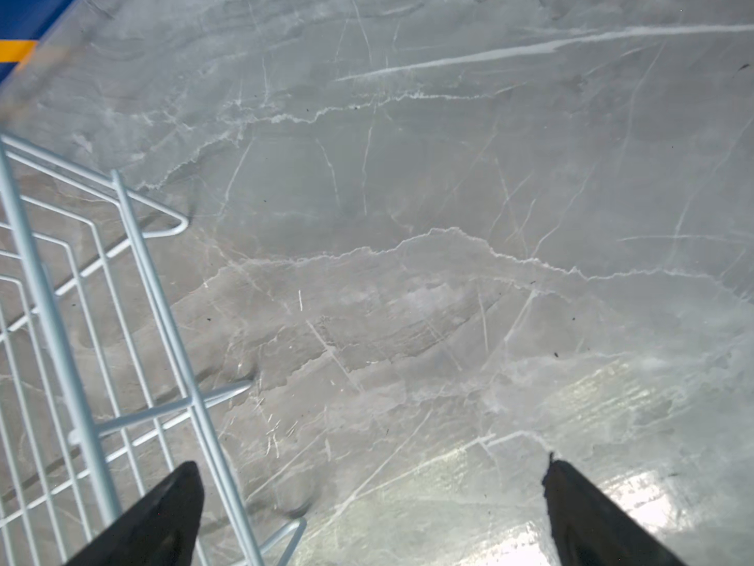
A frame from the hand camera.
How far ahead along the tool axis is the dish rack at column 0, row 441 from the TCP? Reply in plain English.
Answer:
Roughly 13.6cm.
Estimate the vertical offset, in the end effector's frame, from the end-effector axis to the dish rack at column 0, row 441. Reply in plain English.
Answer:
It's 14.7cm down in the gripper's frame.
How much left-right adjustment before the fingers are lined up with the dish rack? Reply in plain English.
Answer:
Close to 29.7cm to the left.
